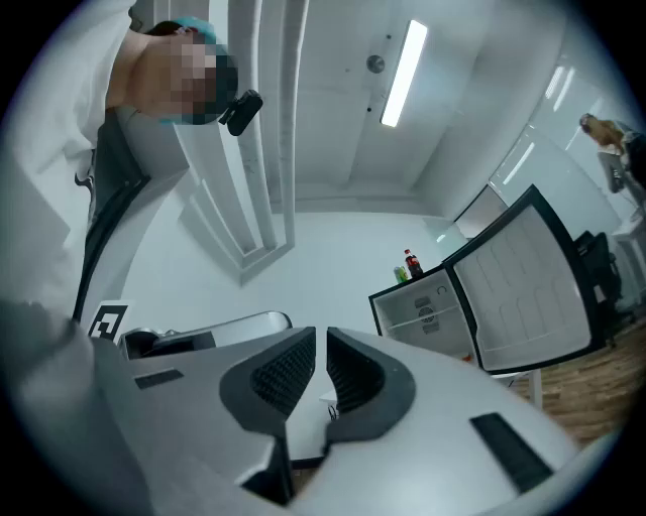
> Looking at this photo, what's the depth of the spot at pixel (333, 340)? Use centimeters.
9.5cm
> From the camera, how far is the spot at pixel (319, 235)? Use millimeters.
1681mm
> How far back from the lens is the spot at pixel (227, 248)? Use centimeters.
109.2cm
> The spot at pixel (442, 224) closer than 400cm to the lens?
Yes
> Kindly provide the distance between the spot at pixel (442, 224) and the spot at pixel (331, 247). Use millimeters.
1962mm
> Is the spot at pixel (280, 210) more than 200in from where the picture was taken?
No
